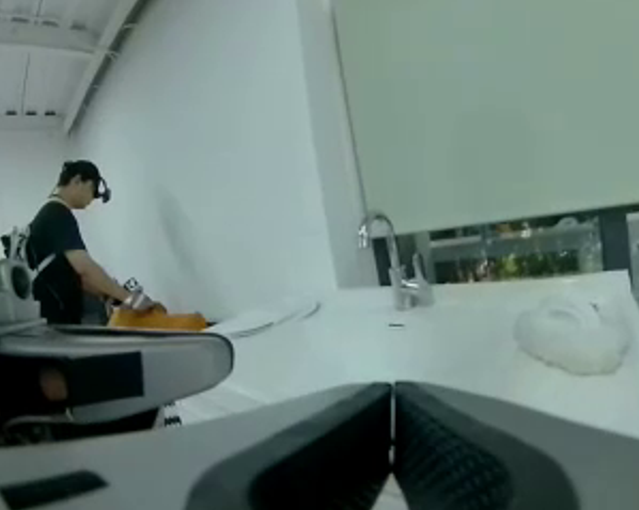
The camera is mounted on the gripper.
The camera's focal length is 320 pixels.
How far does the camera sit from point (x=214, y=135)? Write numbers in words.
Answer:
one hundred thirty-three centimetres
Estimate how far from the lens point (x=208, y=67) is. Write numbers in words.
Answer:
one hundred thirty-one centimetres
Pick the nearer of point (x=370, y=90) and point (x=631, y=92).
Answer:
point (x=631, y=92)
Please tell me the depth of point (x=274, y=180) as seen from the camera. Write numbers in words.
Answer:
one hundred twelve centimetres
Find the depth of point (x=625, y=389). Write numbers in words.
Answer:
twenty-six centimetres
